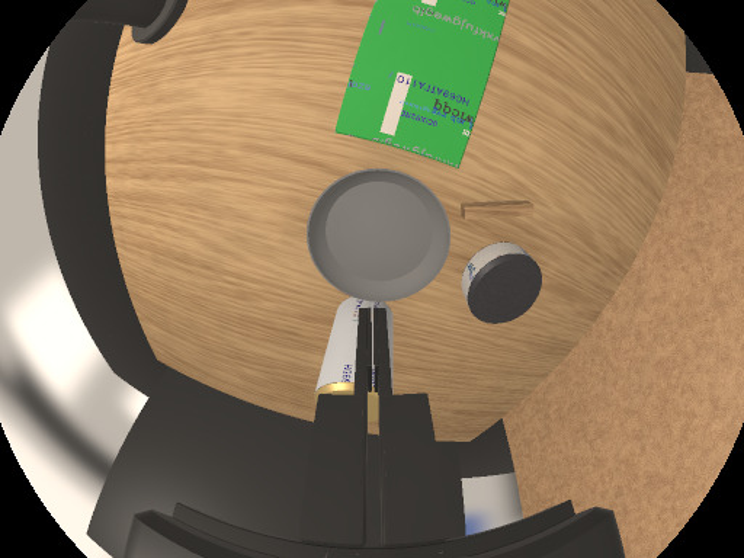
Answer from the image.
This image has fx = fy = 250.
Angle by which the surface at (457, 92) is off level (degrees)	0 degrees
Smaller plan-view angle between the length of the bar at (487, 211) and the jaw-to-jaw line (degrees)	9 degrees
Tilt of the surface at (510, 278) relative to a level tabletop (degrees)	0 degrees
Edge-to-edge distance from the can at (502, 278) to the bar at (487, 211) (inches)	1 in
